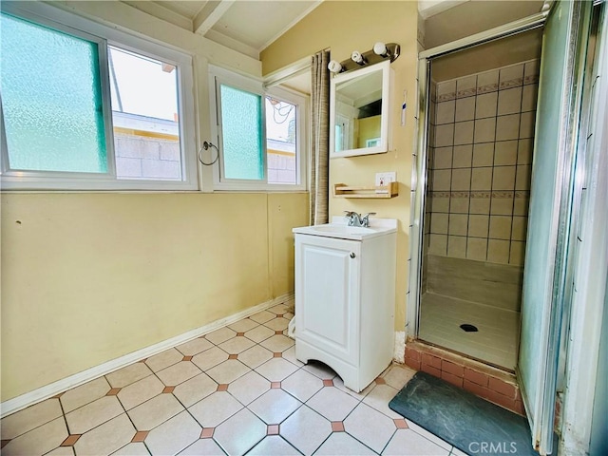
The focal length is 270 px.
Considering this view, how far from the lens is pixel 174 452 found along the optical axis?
1.15m

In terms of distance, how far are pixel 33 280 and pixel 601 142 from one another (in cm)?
257

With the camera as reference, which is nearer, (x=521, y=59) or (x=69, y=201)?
(x=69, y=201)

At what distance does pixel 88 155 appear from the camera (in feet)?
5.28

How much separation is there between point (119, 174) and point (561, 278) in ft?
7.52

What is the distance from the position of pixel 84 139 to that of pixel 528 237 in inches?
104

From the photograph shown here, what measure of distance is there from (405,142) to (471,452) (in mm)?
1567

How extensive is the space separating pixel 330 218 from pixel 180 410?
1.48 metres

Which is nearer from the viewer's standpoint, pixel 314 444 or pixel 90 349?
pixel 314 444

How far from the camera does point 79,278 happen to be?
1573 mm

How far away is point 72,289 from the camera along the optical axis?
1.55 meters

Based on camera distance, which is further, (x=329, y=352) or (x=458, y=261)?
(x=458, y=261)

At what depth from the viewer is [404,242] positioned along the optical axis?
1691 millimetres

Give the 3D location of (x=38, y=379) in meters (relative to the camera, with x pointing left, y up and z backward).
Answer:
(1.45, -0.83, -1.46)

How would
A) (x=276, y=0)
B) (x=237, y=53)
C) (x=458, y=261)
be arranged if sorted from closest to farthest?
(x=276, y=0) → (x=237, y=53) → (x=458, y=261)

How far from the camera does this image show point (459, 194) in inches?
104

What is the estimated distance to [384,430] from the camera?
4.11 feet

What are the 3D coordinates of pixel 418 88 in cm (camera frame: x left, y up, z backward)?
(-68, 83, -160)

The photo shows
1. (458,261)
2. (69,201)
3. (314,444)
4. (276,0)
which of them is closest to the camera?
(314,444)

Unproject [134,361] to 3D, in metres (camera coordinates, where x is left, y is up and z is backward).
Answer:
(1.14, -0.90, -1.80)

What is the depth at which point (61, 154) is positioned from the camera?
1.52 m

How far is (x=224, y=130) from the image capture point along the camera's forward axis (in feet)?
7.29

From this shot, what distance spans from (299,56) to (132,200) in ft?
5.43
